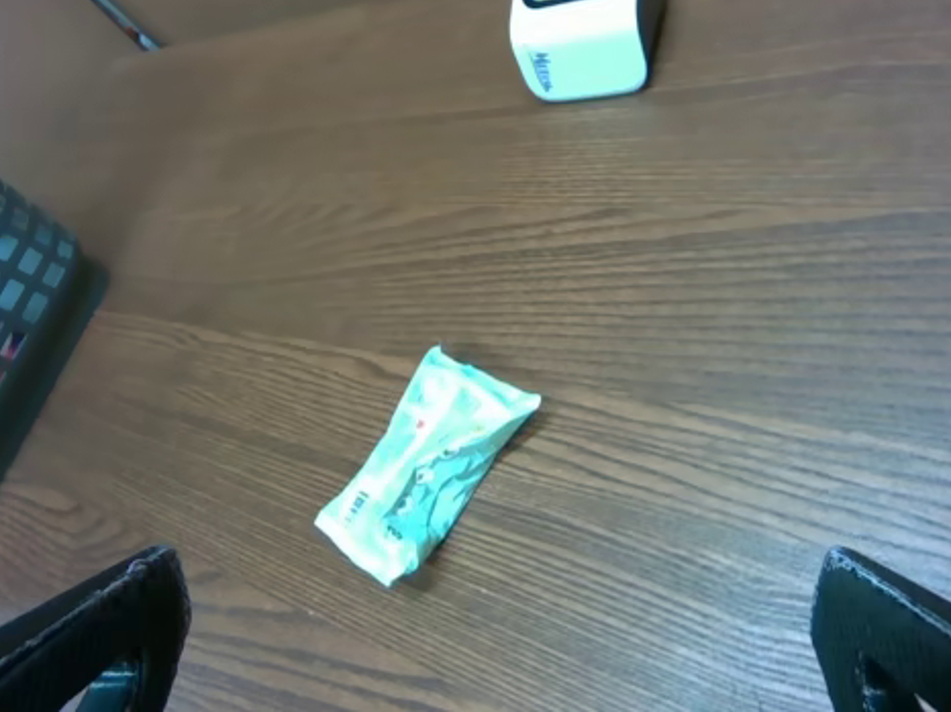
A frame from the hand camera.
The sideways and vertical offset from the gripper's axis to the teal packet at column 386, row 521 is 5.8 cm to the left and 15.8 cm down.
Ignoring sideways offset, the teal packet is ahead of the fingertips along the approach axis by 20.4 cm.
